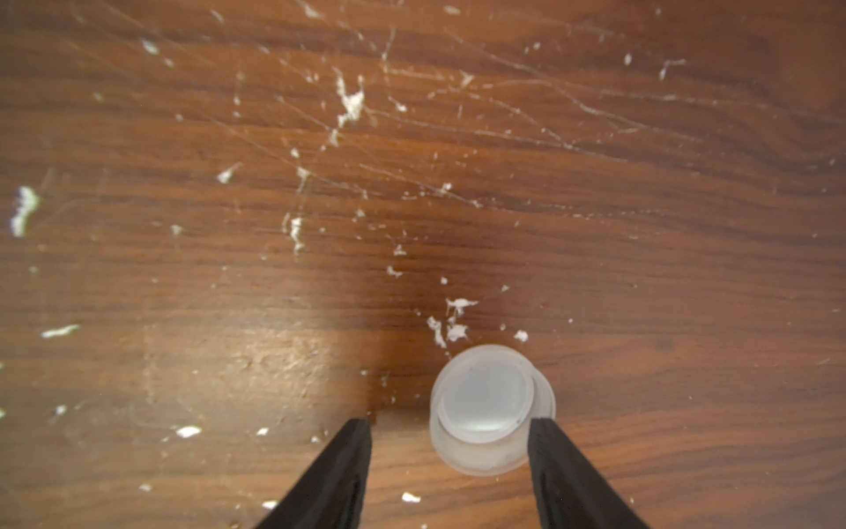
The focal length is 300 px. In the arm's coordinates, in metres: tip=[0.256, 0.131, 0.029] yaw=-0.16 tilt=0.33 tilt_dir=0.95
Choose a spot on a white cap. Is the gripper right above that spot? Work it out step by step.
White cap: pixel (491, 390)
Where the gripper would land: (434, 411)
Offset right in the picture ≈ 0.020 m
Offset up in the picture ≈ 0.007 m
Picture right, in the arm's axes = (cos(yaw), sin(yaw)) = (cos(-0.16), sin(-0.16)) = (0.987, -0.159)
Picture up, in the arm's axes = (-sin(yaw), cos(yaw)) = (0.159, 0.987)
Move = offset right * picture right + offset up * picture up = 0.020 * (0.987, -0.159) + 0.007 * (0.159, 0.987) = (0.021, 0.004) m
Goal = tip + move = (0.256, 0.131) + (0.021, 0.004) = (0.277, 0.135) m
Distance to move = sqrt(0.021^2 + 0.004^2) = 0.021 m
Lined up (within 0.02 m)? 0.021 >= 0.02, so no
